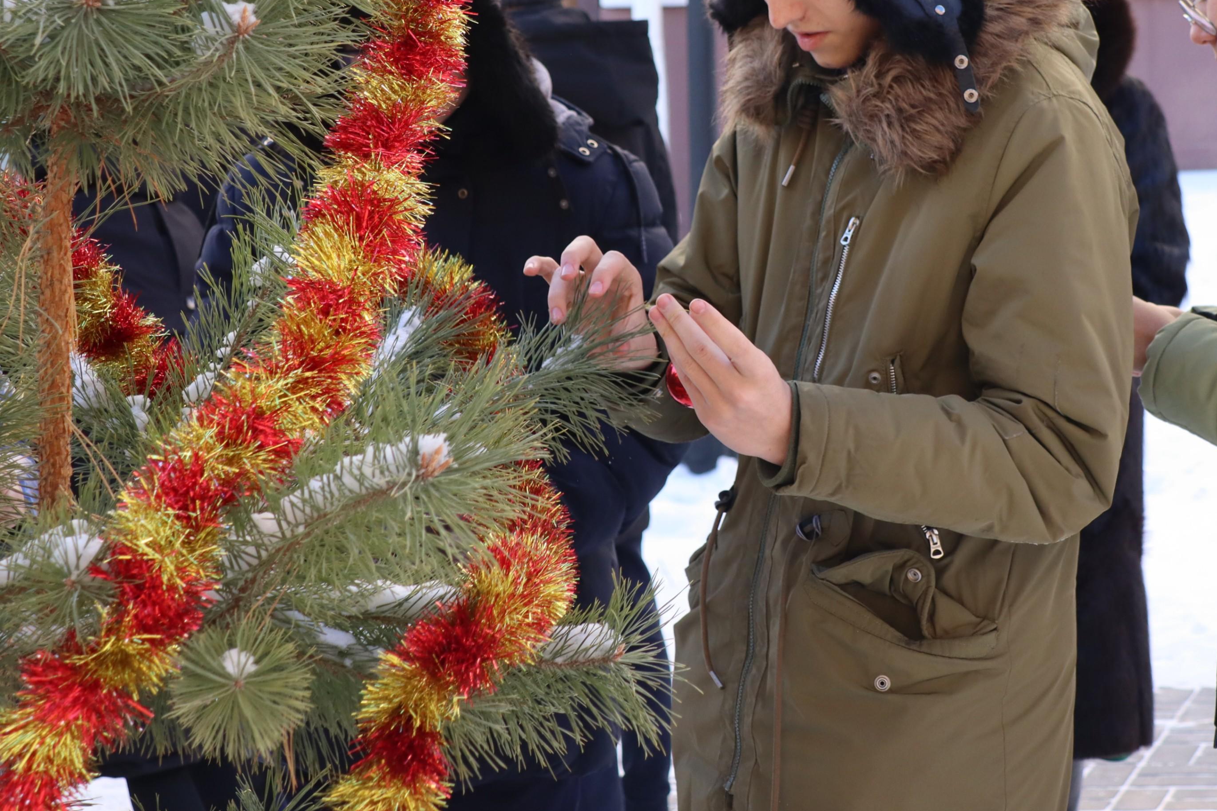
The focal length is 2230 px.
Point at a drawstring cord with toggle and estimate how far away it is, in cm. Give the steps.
Position in the image: (707, 581)
Opposite edges: (711, 681), (722, 492)
Size in pixels = √((722 - 711)² + (681 - 492)²) = 189 px
Physical size ≈ 17.0 cm
Distance from the camera = focal length · physical size / size in pixels = 2230 · 17.0 / 189 = 200.6 cm
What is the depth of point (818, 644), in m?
1.89
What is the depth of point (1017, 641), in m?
1.88
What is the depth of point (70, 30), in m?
1.38
